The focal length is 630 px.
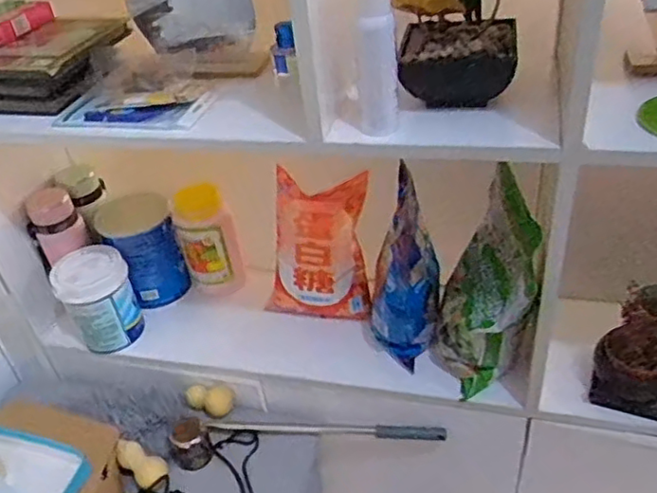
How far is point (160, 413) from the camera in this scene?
3.142 ft

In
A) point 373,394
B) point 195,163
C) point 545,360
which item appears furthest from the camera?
point 195,163

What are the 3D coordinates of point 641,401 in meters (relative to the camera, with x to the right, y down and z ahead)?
(0.424, 0.210, 0.855)

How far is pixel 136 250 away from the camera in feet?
3.54

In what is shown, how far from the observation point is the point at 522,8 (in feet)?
2.81

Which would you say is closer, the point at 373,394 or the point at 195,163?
the point at 373,394

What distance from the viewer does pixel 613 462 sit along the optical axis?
93.0 centimetres

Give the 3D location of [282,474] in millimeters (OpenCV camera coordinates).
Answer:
(-80, 394, 1090)

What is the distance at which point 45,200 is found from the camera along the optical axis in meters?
1.04

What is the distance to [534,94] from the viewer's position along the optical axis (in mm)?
914

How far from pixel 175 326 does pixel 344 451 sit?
1.292 feet

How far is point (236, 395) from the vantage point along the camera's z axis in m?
1.02

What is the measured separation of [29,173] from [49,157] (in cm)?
4.6

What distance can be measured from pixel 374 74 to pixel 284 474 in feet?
2.39

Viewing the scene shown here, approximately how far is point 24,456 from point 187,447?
0.21 m

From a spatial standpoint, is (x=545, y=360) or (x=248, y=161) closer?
(x=545, y=360)

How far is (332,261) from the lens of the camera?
1010mm

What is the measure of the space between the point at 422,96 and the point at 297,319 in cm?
47.9

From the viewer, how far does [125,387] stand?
3.232 feet

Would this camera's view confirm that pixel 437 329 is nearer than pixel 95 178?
Yes

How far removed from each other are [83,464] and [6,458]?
0.11 m

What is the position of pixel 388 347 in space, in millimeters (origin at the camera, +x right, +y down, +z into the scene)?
(95, 160, 1001)

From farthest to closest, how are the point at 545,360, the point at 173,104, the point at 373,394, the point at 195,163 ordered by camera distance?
the point at 195,163
the point at 373,394
the point at 545,360
the point at 173,104
